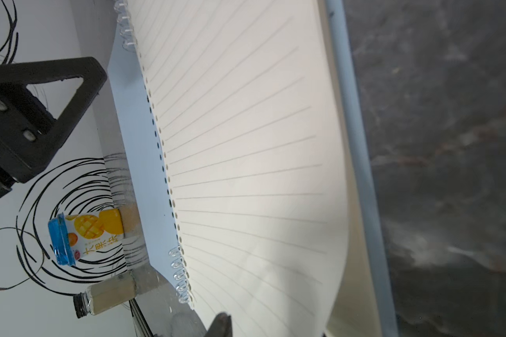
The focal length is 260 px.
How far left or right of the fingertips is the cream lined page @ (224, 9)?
0.6in to the left

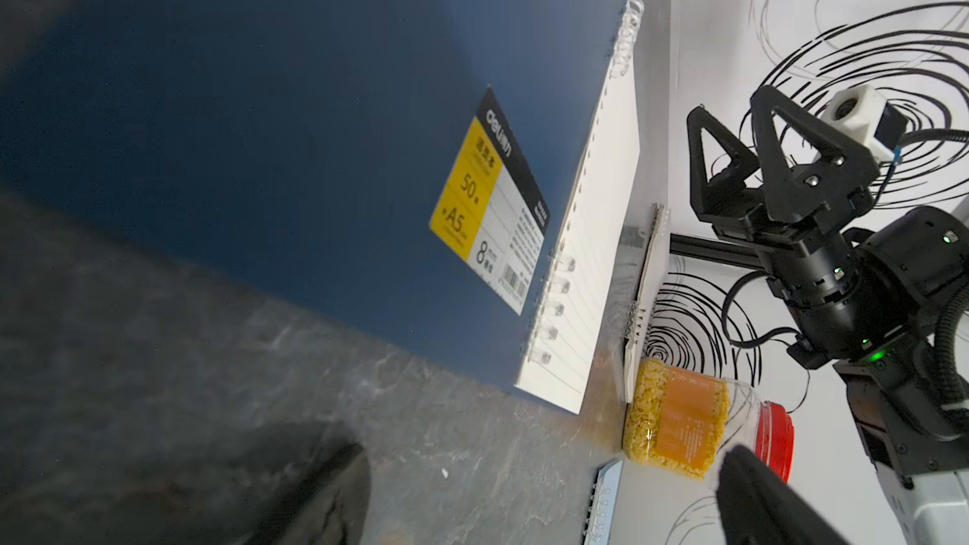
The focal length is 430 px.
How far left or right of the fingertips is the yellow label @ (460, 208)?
0.9in to the left

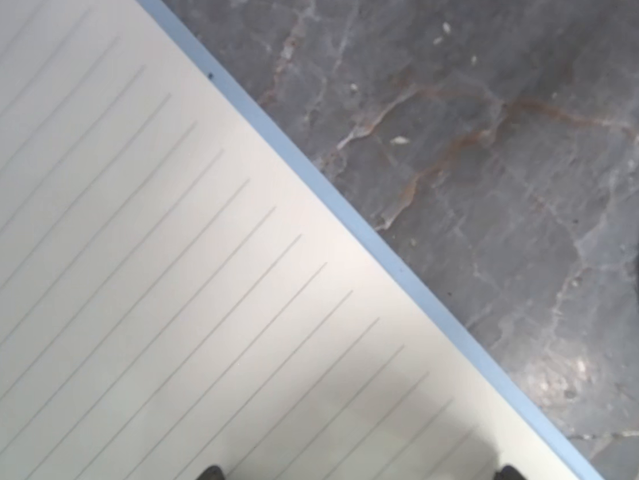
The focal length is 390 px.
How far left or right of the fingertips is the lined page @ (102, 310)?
2.6in to the left

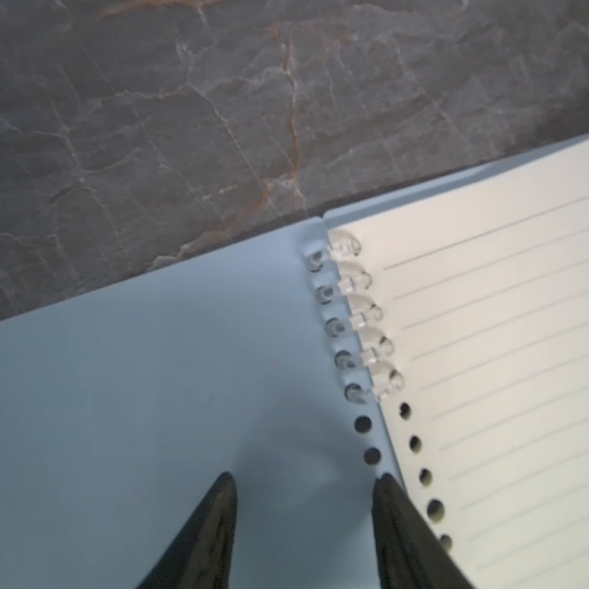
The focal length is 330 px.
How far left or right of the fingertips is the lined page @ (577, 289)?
3.5in to the right

